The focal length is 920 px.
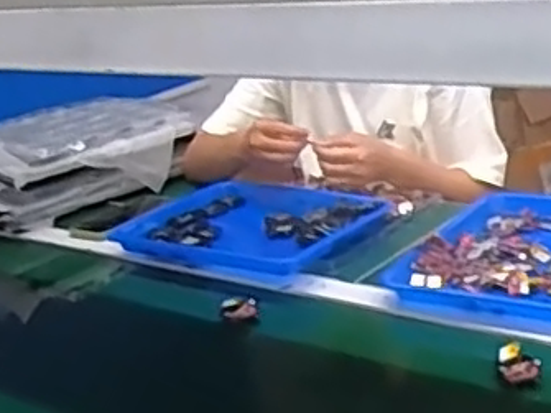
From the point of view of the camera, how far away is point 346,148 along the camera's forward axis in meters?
1.295

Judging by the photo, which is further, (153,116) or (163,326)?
(163,326)

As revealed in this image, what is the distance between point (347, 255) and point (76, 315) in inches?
23.09

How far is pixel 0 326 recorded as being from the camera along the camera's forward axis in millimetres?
1430

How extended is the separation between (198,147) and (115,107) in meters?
0.143

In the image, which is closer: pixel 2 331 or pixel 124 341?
pixel 2 331

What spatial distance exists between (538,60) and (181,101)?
1.155 m

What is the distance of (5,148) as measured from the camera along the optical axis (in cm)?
140.7

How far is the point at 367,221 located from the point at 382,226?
0.126 feet

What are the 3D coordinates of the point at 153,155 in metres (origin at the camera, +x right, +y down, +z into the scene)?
(-0.189, -0.081, 1.466)

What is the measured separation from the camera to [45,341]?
1.528 metres

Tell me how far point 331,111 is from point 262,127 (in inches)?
6.72

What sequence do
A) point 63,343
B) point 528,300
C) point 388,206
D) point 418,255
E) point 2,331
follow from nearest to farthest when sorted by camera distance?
point 528,300, point 418,255, point 388,206, point 2,331, point 63,343

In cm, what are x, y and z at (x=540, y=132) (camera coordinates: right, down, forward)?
(80.7, -22.4, 272.6)

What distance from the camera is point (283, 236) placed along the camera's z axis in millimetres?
1190

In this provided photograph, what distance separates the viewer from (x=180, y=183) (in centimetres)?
150.5

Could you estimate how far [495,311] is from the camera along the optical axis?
0.925 metres

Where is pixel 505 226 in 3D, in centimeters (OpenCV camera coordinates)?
(28.1, 2.5, 110.3)

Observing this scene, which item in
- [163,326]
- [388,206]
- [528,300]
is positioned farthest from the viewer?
[163,326]

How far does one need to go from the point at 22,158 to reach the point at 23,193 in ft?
0.168

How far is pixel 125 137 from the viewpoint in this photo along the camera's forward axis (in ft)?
4.733

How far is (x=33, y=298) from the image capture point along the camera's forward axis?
1434 millimetres

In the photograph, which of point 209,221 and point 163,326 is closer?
point 209,221
